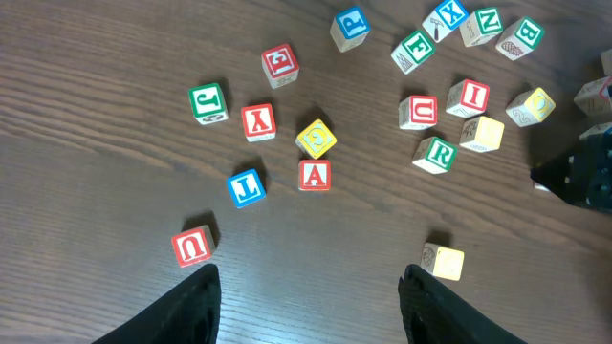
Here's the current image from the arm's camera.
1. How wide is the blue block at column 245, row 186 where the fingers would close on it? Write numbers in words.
three centimetres
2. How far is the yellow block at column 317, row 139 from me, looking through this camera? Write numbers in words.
thirty-one centimetres
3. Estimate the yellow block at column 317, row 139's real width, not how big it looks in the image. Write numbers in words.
three centimetres
